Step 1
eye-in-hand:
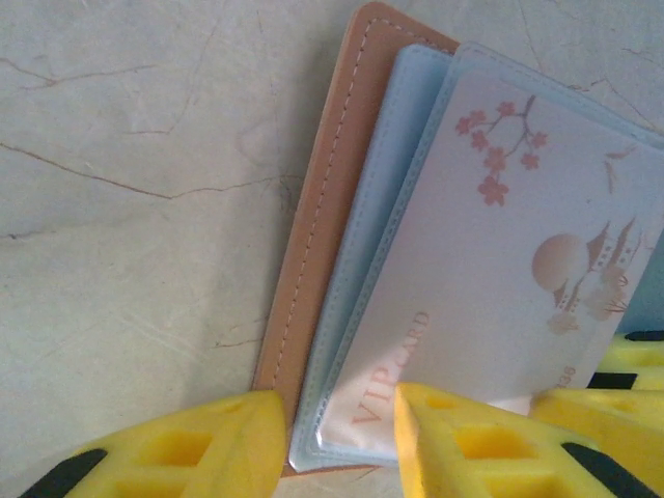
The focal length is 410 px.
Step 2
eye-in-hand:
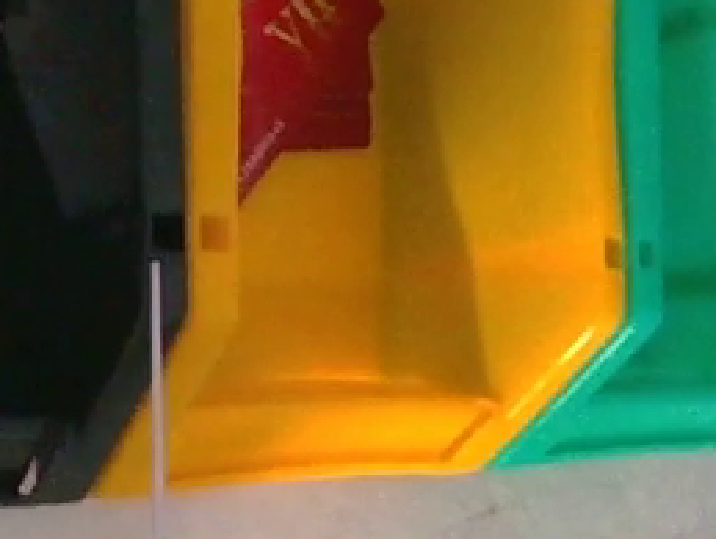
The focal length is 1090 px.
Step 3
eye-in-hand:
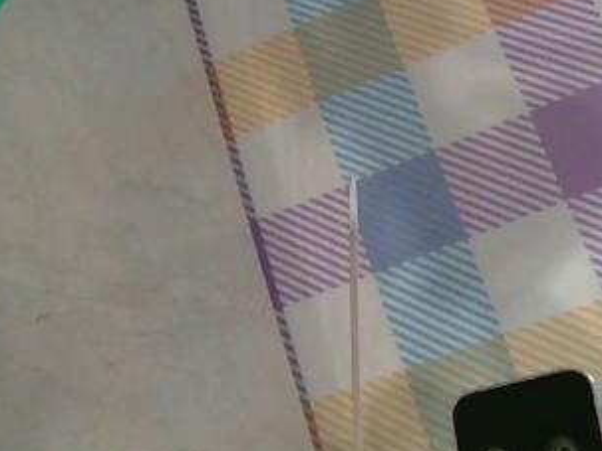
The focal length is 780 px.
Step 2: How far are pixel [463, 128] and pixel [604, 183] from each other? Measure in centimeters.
Approximately 4.7 cm.
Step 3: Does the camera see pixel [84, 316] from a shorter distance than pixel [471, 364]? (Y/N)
Y.
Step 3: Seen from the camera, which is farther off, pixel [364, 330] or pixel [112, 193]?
Pixel [364, 330], by depth.
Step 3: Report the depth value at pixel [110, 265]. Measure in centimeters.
I'd estimate 41.0 cm.
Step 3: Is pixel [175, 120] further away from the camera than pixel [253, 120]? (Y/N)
N.
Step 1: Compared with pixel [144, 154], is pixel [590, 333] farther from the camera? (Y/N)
Y.
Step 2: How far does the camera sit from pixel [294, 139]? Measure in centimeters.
The camera is 31.0 cm from pixel [294, 139].
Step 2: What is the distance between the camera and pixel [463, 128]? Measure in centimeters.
Depth: 30.9 cm.
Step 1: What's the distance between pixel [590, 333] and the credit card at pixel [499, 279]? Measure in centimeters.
3.1 cm or so.
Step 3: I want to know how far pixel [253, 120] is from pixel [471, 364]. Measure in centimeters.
My estimate is 31.5 cm.
